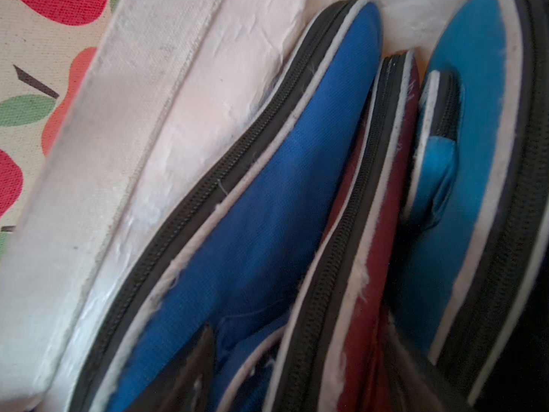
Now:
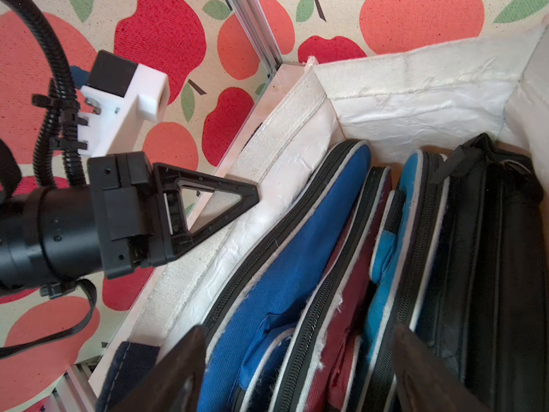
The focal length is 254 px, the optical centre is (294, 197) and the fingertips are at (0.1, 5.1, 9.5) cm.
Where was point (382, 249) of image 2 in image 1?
[430, 170]
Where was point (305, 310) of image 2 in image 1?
[299, 298]
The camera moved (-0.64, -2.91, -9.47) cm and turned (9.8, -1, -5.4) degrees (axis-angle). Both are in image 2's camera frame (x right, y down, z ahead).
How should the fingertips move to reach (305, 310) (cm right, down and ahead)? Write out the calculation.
Same point in image 1: (299, 298)
Lens distortion: small, but non-square pixels can throw off triangulation
Depth ≈ 18.5 cm
Right of the camera ≈ 0.8 cm
Down from the camera ≈ 7.7 cm
From the fingertips = (right, down, depth) - fingertips = (0.8, 7.7, 18.5) - (0.1, 5.1, 9.5) = (0.7, 2.6, 9.0) cm
Is that point where the fingertips would close? no
